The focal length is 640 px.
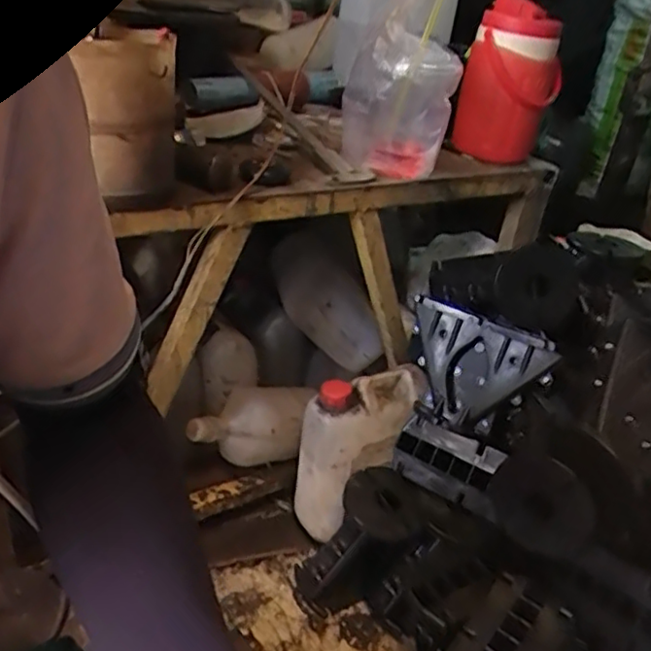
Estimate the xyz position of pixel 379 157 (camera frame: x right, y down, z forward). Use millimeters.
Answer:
(74, -230, 883)

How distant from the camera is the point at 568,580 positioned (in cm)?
75.3

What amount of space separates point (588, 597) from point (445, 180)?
1.878ft

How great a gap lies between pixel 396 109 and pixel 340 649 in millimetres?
745

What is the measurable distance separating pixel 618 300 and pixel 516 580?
0.434m

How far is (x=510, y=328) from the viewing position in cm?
86.3

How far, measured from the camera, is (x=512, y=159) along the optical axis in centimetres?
102.6

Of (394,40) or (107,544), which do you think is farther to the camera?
(394,40)

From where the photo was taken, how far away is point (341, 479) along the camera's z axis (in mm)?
900

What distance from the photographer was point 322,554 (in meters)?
0.896

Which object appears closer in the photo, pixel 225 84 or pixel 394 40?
pixel 394 40

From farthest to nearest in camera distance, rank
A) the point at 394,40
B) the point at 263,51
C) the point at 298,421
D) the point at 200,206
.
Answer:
the point at 263,51, the point at 298,421, the point at 394,40, the point at 200,206

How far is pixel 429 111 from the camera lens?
2.904 feet

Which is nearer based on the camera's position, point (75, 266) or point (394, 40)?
point (75, 266)

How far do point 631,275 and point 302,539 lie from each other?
72.3cm

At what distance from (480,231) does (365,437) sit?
1.448ft

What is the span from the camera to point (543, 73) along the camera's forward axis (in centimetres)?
101.2

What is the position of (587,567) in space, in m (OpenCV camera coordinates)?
(0.300, 0.278, 0.738)

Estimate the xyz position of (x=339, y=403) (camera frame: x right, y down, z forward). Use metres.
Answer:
(0.019, 0.107, 0.882)

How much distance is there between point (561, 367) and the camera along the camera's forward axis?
874 mm

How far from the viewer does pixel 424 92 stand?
0.895 metres

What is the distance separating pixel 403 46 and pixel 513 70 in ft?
0.937

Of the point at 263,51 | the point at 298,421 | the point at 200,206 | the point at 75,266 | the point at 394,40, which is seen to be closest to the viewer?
the point at 75,266
